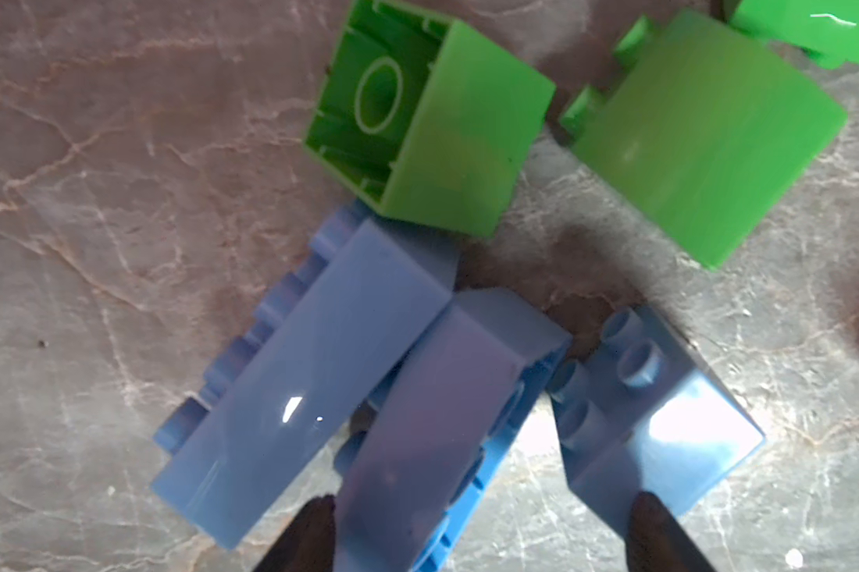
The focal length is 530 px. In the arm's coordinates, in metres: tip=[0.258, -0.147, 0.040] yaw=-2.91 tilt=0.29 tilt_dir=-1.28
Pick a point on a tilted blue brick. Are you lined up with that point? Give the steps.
Tilted blue brick: pixel (441, 435)
Where the gripper would land: (476, 475)
Offset right in the picture ~ -0.007 m
Offset up in the picture ~ 0.016 m
Picture right, in the arm's axes = (cos(yaw), sin(yaw)) = (cos(-2.91), sin(-2.91)) = (-0.973, -0.230)
Picture up, in the arm's axes = (-sin(yaw), cos(yaw)) = (0.230, -0.973)
Move = offset right * picture right + offset up * picture up = -0.007 * (-0.973, -0.230) + 0.016 * (0.230, -0.973) = (0.010, -0.014) m
Target = tip + move = (0.258, -0.147) + (0.010, -0.014) = (0.268, -0.161) m
Length of the move = sqrt(0.010**2 + (-0.014)**2) = 0.017 m
Lined up (within 0.02 m)? 0.017 < 0.02, so yes
